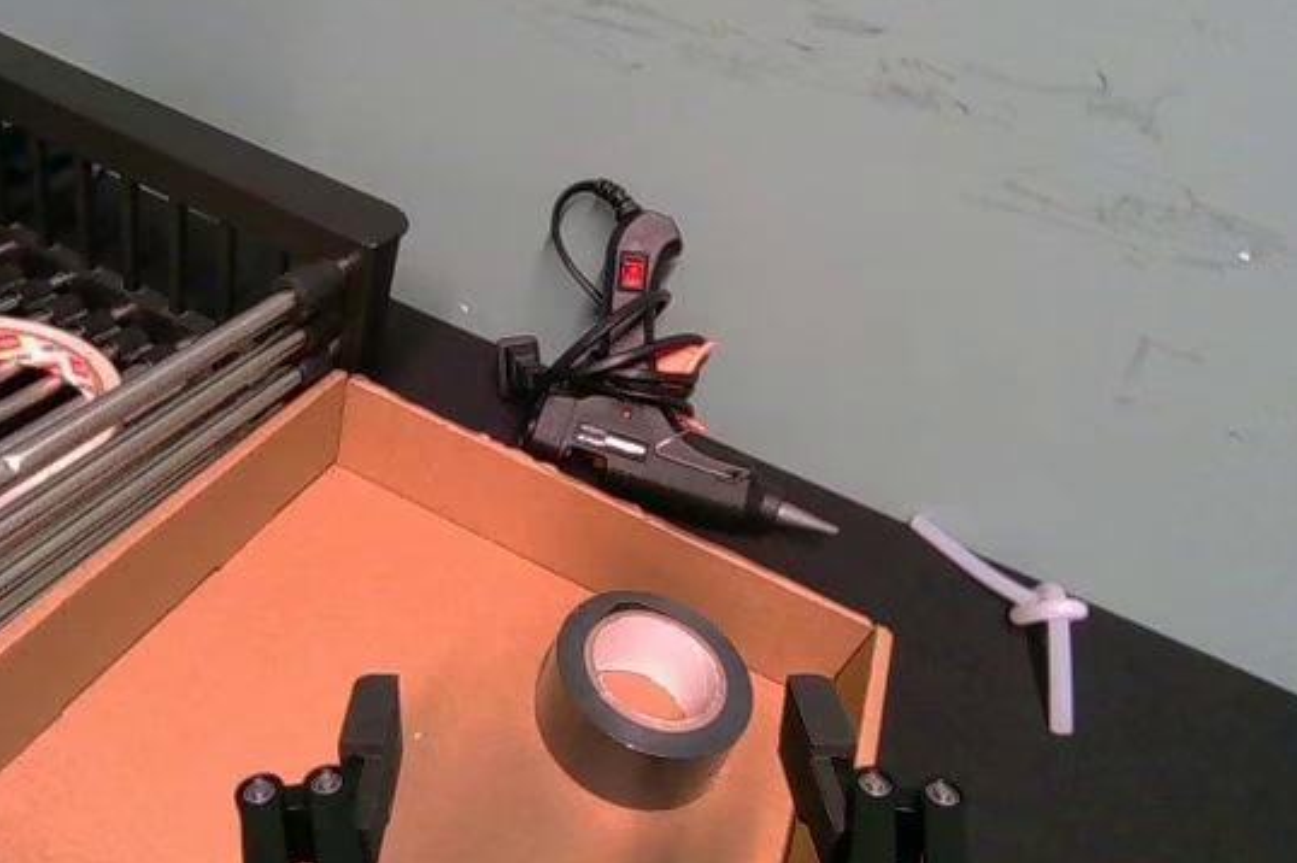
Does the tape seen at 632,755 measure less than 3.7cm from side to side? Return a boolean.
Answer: False
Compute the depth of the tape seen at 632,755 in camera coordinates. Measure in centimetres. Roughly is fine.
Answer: About 25cm.
